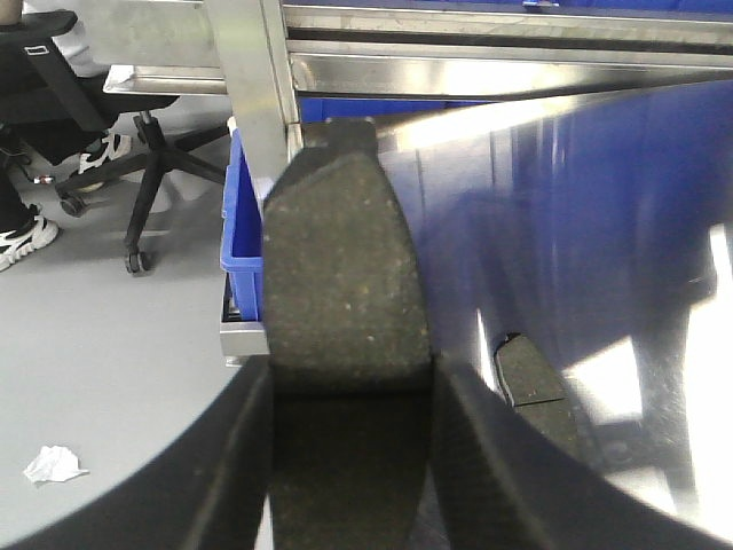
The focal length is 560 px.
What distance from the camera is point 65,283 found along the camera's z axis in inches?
58.68

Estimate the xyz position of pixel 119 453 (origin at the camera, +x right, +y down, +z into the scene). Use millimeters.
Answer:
(-484, 419, 1176)

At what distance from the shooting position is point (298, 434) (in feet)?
0.380

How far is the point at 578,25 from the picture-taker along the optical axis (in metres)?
0.583

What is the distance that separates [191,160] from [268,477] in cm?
157.8

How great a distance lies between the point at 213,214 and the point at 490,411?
62.98 inches

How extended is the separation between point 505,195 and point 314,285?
40.2 centimetres

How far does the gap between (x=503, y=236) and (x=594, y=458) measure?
18.2cm

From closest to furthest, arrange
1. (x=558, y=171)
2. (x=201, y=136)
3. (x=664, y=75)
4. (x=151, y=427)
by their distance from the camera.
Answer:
(x=558, y=171)
(x=664, y=75)
(x=151, y=427)
(x=201, y=136)

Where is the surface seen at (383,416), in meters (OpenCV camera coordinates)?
(0.006, 0.034, 0.116)

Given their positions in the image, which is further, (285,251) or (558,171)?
(558,171)

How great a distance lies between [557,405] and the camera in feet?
1.130

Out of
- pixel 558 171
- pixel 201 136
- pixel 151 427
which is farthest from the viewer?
pixel 201 136

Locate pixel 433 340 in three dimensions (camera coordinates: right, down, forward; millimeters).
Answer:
(55, 63, 392)

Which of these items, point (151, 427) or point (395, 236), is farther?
point (151, 427)

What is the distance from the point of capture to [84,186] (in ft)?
5.386

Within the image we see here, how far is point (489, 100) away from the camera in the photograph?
23.11 inches

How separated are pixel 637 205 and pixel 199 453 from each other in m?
0.466

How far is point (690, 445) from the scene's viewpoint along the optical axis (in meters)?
0.329

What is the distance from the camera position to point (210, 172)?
5.186ft

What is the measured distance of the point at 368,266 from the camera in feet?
0.367

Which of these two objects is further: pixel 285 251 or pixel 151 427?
pixel 151 427

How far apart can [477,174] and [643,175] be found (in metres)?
0.139
